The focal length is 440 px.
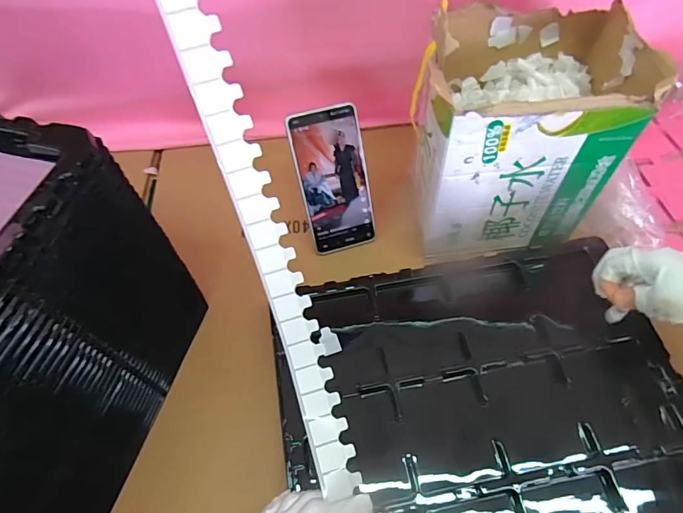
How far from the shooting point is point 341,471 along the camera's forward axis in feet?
1.045

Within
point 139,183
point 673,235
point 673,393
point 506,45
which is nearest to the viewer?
point 673,393

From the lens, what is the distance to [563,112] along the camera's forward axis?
1.198ft

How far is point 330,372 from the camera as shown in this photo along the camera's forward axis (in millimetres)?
348

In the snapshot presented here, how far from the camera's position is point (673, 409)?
38.0cm

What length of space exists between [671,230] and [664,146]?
0.495 feet

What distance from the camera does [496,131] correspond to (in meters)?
0.376

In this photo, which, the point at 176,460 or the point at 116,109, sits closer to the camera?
the point at 176,460

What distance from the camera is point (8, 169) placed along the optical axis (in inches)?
12.50

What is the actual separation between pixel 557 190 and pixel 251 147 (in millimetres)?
319

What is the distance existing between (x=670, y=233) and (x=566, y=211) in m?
0.165

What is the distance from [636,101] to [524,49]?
14.8cm

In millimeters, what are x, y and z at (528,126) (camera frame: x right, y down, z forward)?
(161, -111, 375)

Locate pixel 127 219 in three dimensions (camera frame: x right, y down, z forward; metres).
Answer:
(-0.171, -0.029, 0.361)

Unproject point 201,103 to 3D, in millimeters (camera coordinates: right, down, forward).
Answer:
(-92, -101, 301)

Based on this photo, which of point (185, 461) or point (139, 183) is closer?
point (185, 461)

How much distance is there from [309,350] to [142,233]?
17.5cm

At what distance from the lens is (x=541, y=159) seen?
16.24 inches

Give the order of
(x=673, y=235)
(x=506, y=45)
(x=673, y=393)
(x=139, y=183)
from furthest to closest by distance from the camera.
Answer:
1. (x=139, y=183)
2. (x=673, y=235)
3. (x=506, y=45)
4. (x=673, y=393)

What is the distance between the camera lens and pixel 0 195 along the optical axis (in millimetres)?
303

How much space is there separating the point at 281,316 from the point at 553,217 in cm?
33.0

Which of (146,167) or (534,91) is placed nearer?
(534,91)

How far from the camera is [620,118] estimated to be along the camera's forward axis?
0.371 meters
